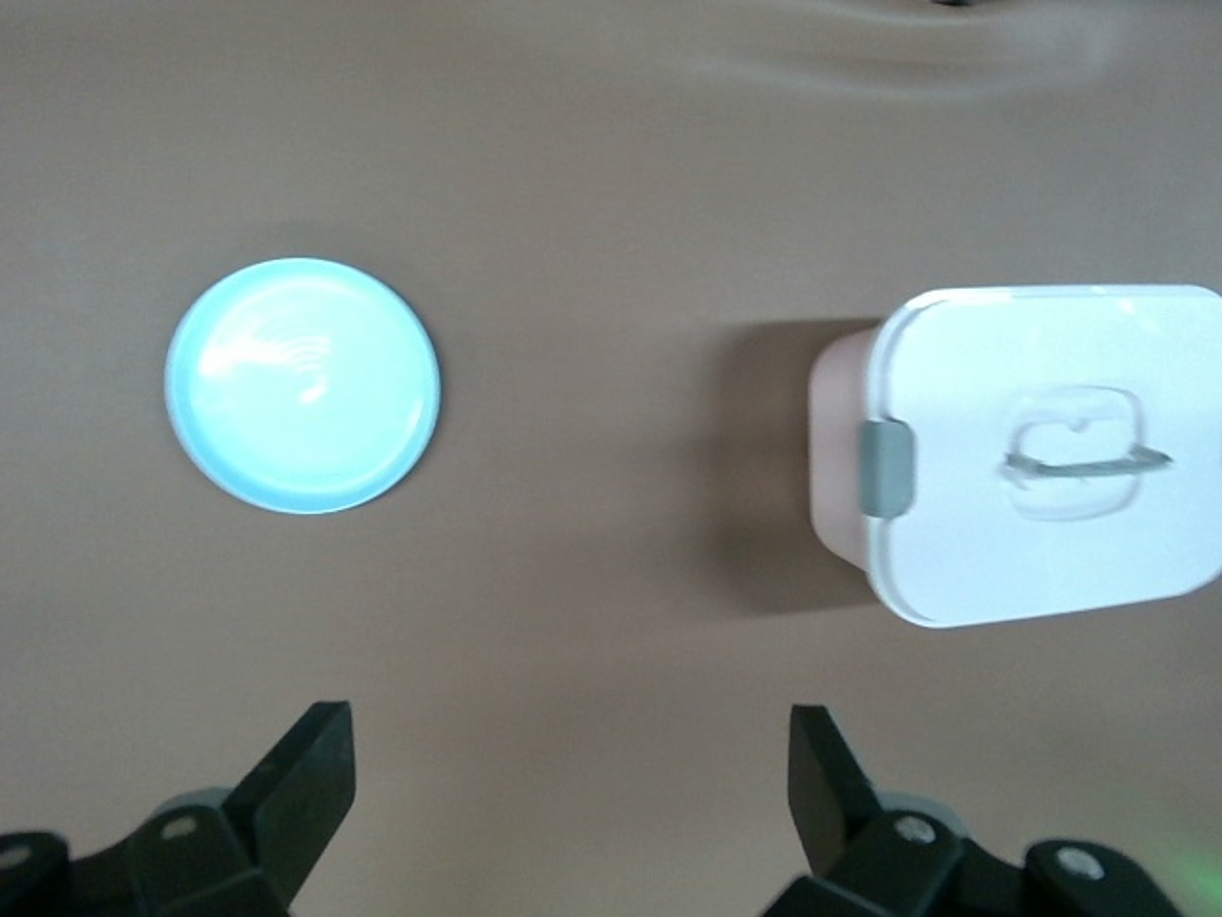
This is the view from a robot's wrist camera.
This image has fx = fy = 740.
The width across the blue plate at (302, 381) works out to 19 centimetres.
